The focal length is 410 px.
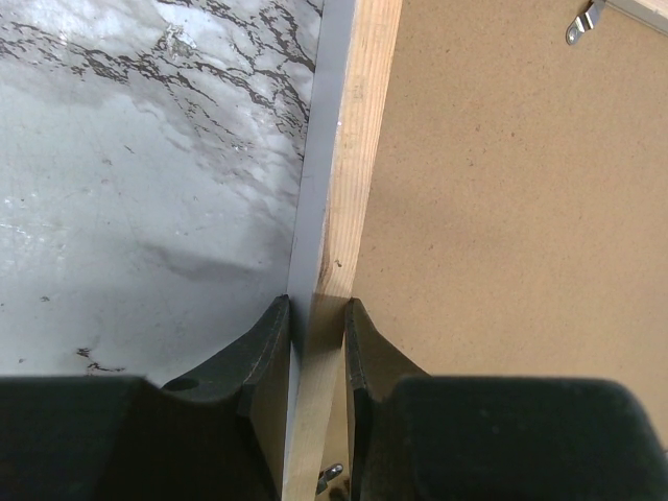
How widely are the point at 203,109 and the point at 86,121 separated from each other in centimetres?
3.0

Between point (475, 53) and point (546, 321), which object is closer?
point (475, 53)

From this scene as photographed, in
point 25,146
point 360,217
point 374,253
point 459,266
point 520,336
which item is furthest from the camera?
point 520,336

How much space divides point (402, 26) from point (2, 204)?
12.9 centimetres

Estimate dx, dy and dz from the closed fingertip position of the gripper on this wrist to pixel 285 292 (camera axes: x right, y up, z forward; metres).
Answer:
(-0.013, 0.005, 0.003)

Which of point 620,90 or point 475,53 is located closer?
point 475,53

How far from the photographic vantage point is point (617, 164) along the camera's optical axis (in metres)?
0.206

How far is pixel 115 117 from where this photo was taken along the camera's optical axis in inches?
4.29

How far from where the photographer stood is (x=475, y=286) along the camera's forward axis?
0.187m

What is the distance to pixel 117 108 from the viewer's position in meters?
0.108

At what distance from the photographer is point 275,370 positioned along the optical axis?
10.4cm

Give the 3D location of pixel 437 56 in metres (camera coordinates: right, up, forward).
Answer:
(0.036, 0.071, 0.146)

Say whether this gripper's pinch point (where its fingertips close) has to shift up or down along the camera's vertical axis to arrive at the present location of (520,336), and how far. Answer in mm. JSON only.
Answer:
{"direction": "down", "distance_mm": 24}

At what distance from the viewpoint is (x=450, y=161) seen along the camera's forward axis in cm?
16.2

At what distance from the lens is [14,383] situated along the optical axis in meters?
0.033

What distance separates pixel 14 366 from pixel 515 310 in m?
0.205

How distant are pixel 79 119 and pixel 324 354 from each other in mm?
102

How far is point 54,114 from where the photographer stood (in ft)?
0.337

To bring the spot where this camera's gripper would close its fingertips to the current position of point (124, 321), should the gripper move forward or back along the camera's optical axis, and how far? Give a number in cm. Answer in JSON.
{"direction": "back", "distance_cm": 2.1}

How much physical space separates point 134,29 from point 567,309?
0.235 metres

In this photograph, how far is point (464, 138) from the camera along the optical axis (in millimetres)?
162

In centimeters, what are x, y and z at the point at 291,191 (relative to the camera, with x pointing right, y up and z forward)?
(-1.6, 2.2, 13.9)

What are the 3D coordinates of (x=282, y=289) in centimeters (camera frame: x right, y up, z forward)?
(-2.0, -1.3, 15.1)

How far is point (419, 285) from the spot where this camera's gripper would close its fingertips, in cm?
4.7

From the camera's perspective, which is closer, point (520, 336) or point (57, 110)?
point (57, 110)

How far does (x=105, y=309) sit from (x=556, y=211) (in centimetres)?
19.6

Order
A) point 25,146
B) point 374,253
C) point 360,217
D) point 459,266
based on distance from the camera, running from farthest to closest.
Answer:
point 459,266
point 374,253
point 360,217
point 25,146
